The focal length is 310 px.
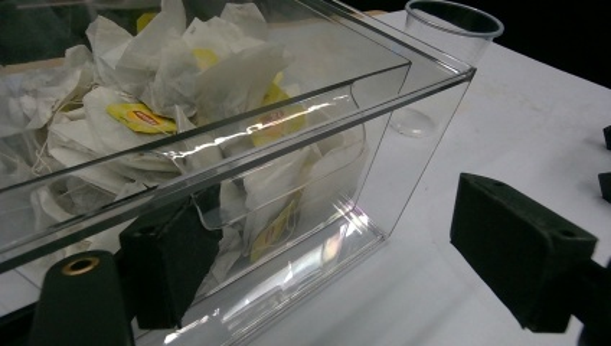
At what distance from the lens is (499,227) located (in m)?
0.079

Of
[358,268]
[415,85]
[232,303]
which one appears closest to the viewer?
[415,85]

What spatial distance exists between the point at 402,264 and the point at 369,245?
0.072 feet

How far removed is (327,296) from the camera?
167mm

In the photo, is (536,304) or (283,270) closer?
(536,304)

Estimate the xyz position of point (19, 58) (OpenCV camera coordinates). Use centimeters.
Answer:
(-16.1, -6.5, 17.5)

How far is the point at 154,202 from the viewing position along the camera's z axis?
52 millimetres

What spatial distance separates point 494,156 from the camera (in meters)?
0.273

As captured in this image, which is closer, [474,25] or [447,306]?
[447,306]

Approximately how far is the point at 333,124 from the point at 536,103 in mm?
378

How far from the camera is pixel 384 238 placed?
0.645 ft

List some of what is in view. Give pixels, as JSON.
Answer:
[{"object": "cup", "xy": [446, 43]}]

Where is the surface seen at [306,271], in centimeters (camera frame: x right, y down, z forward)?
(0.0, 5.5, 17.5)

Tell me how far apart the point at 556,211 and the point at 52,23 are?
1.173ft

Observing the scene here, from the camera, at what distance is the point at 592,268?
6.4 centimetres

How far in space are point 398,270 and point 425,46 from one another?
0.400 feet

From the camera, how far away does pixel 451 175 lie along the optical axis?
249 millimetres

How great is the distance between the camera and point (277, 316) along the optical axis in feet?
0.513
